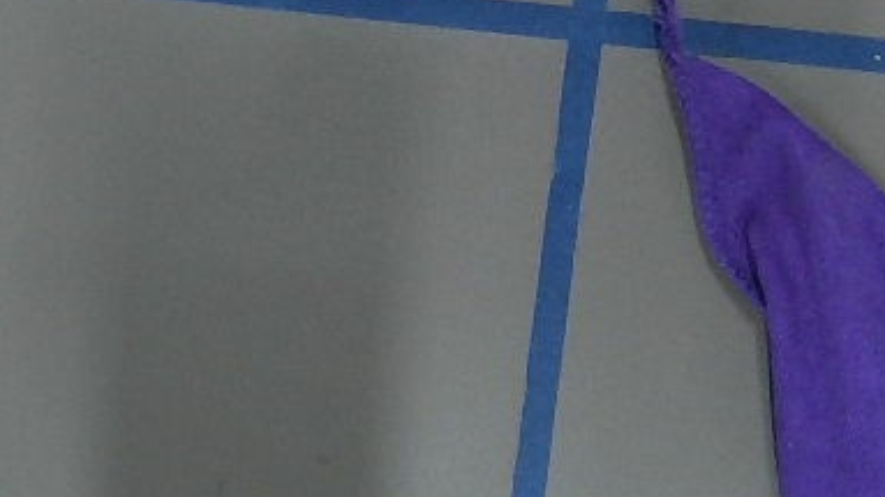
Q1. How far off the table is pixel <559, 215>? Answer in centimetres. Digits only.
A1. 0.0

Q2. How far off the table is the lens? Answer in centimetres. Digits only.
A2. 31.9

